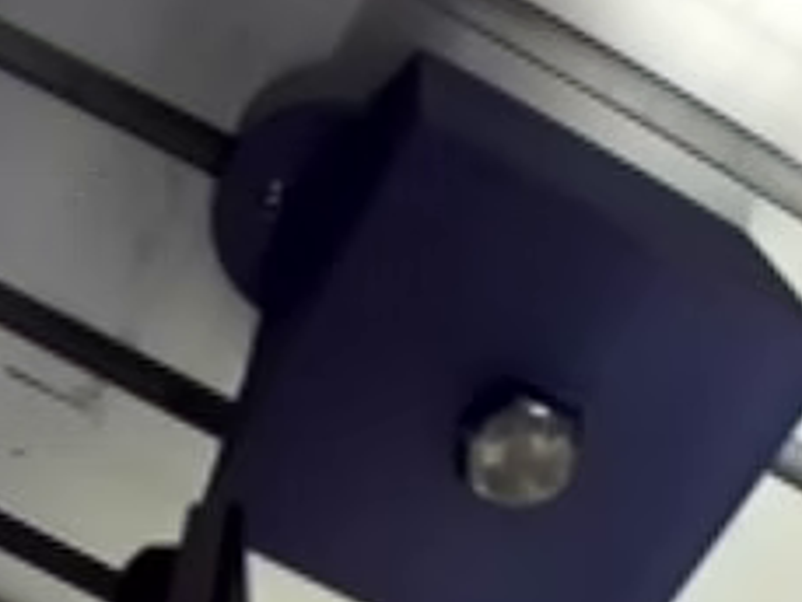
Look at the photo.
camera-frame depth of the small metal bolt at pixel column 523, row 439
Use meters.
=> The z-distance from the camera to the small metal bolt at pixel column 523, row 439 is 0.199 m.
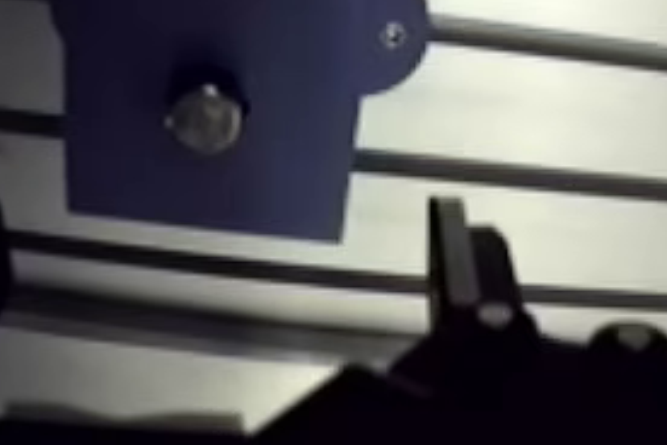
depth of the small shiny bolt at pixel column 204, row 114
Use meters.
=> The z-distance from the camera to the small shiny bolt at pixel column 204, row 114 is 0.216 m.
